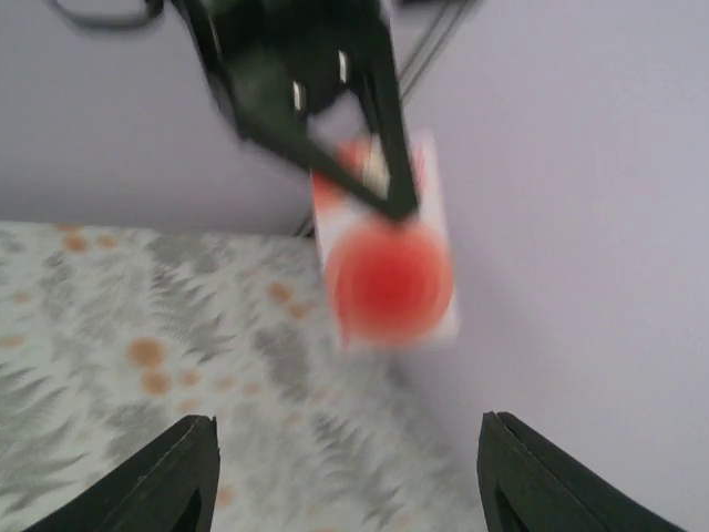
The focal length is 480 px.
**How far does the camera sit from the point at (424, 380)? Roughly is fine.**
29 inches

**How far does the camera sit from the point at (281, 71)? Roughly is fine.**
7 inches

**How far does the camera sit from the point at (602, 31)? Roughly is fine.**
22 inches

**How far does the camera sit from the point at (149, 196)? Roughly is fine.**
27 inches

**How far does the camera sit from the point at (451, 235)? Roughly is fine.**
27 inches

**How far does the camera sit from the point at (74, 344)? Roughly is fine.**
20 inches

